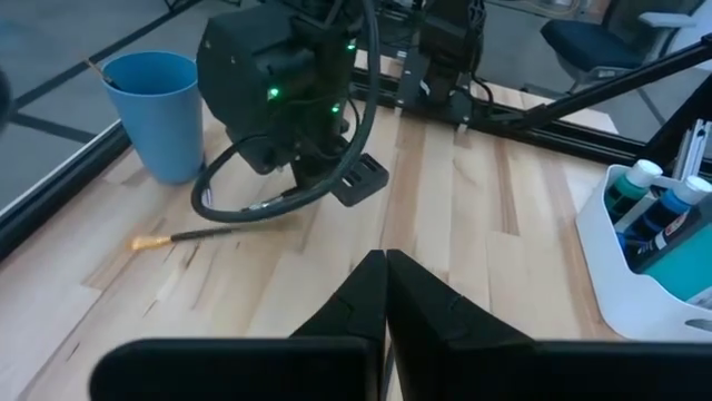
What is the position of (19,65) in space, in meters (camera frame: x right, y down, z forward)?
(-1.788, -0.732, 1.887)

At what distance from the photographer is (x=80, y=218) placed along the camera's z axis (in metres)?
0.357

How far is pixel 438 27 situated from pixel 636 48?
2.075m

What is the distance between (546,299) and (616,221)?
6.09 inches

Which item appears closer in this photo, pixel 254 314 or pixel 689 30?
pixel 254 314

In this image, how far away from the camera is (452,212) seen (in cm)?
45.0

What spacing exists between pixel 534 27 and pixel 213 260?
12.640 ft

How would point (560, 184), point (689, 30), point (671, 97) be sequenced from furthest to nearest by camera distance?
point (671, 97) > point (689, 30) > point (560, 184)

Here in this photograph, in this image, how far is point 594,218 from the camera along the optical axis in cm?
42.7

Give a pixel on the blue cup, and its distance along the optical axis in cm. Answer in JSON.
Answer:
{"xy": [156, 111], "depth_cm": 32.4}

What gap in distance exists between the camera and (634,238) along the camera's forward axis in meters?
0.433

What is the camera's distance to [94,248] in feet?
1.105

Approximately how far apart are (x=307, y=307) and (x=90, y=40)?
2636 mm

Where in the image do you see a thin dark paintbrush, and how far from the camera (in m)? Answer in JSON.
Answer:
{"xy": [211, 234], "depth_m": 0.370}

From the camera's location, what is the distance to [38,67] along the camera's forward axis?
1896mm

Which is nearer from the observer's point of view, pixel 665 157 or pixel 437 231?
pixel 437 231

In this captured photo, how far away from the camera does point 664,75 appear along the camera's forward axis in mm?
478

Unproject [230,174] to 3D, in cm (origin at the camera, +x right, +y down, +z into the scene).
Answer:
(-15.3, -3.6, 43.2)

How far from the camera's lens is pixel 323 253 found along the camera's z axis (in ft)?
1.235
